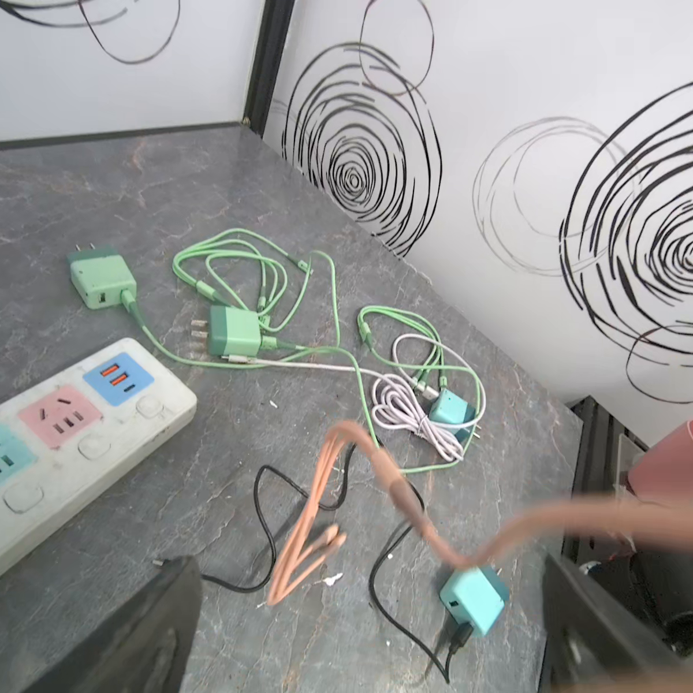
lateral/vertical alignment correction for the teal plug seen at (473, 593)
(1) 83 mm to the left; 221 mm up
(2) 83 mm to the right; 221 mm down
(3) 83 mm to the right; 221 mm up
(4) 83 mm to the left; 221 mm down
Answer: 2
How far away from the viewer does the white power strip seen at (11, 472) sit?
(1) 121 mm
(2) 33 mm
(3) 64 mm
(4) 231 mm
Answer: 4
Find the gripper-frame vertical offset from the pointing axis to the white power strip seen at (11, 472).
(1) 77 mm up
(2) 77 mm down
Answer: 2
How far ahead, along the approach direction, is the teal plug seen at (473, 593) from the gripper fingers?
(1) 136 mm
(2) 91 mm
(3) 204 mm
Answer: 1
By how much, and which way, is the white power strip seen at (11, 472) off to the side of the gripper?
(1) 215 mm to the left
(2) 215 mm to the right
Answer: 1
